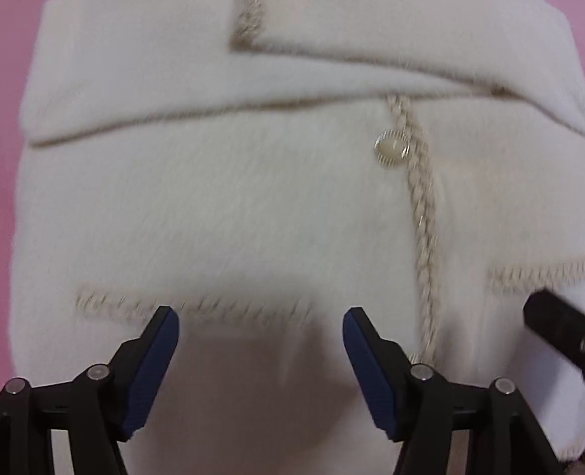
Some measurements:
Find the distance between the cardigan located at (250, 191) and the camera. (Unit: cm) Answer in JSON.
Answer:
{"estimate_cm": 17.4}
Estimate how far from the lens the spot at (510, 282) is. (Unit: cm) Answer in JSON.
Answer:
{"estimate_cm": 16.8}
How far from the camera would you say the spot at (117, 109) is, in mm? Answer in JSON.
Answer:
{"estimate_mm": 173}
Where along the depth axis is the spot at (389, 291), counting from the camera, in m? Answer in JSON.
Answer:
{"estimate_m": 0.168}
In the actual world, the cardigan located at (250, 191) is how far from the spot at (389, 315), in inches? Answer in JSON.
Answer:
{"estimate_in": 4.2}
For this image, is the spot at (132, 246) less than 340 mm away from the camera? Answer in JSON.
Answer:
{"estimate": true}
